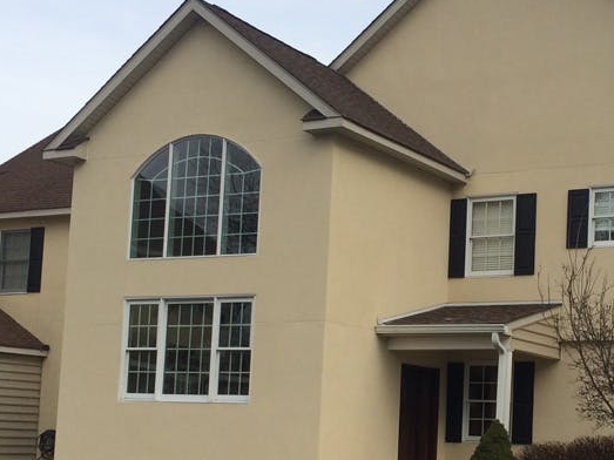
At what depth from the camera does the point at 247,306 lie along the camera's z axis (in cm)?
1794

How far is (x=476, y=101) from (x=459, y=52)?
1.00 m

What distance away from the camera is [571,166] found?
746 inches

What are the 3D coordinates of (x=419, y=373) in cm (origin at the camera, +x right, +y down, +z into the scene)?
(188, 241, 1909)

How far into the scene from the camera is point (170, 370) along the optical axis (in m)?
18.5

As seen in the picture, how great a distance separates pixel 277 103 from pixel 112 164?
339 cm

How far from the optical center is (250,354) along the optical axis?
17.7 metres

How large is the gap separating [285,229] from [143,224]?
2937 millimetres

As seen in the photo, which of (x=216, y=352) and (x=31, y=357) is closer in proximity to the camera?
(x=216, y=352)

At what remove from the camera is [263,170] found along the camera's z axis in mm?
18178

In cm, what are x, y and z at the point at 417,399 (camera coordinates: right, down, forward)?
(183, 283, 1902)

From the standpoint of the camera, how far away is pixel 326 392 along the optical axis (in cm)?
1679

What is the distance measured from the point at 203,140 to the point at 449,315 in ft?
15.9

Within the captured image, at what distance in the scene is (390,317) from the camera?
18346 mm

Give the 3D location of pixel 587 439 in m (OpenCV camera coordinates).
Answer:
(4.22, 3.15, 16.80)

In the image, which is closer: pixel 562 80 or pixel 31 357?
pixel 562 80

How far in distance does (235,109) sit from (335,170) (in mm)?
2246

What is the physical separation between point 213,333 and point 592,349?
5894mm

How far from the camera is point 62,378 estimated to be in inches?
771

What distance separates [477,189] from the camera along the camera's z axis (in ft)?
65.4
